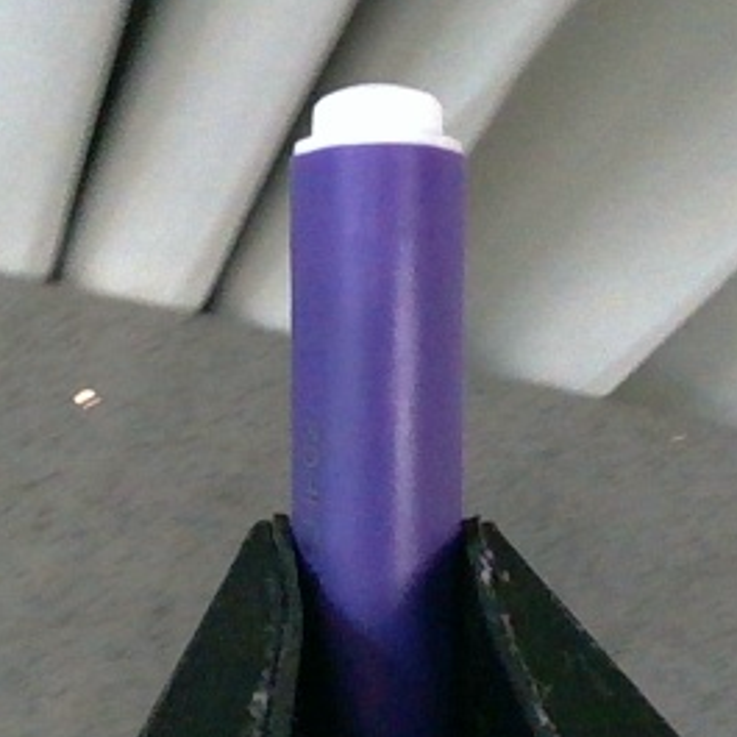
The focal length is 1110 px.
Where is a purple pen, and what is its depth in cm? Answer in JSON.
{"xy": [379, 165], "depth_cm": 9.4}
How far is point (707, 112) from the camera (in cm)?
36.2
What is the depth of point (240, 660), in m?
0.08
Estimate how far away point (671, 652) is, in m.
0.39
